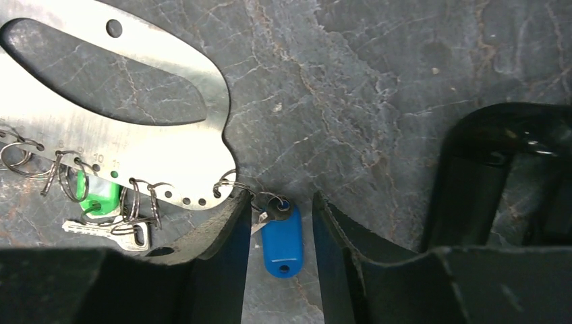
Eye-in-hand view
(1) Is the silver key located at (72, 226) right of the gripper or left of it?
Solution: left
(2) Relative to the hand, does the green tag fall on the left or right?
Solution: left
